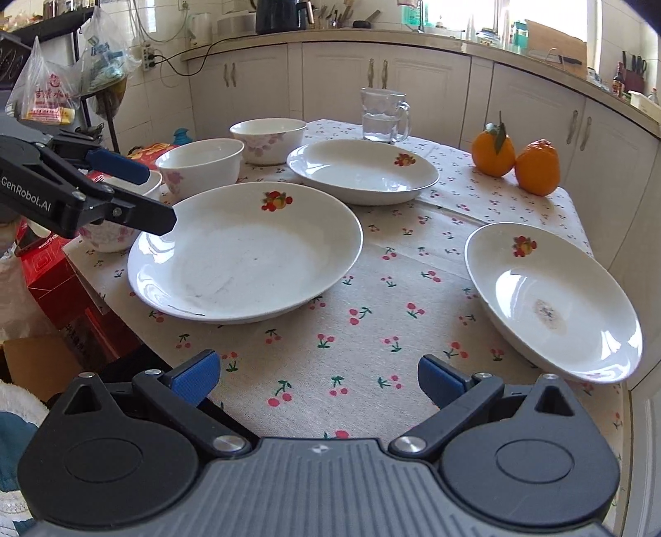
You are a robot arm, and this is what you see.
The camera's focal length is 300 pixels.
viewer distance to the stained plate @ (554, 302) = 20.9 cm
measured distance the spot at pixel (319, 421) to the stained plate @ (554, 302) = 21.8 cm
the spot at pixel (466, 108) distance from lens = 94.1 cm
